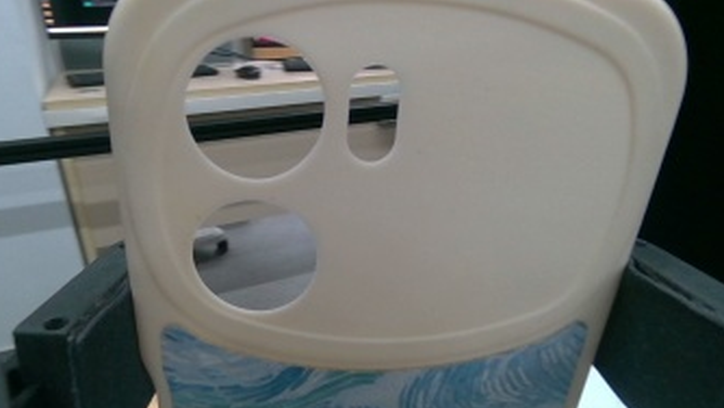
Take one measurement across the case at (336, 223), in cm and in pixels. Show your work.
Physical size ≈ 7.7 cm
Edges: (124, 223), (640, 223)
Apparent size = 640 − 124 = 516 px
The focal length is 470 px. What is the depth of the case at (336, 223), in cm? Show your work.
Distance = focal length × physical size ÷ apparent size = 470 × 7.7 ÷ 516 = 7.0 cm
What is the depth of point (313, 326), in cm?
7.2
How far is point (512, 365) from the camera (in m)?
0.075
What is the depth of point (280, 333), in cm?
7.1
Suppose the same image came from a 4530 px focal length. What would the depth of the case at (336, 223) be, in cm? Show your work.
Distance = focal length × physical size ÷ apparent size = 4530 × 7.7 ÷ 516 = 67.6 cm
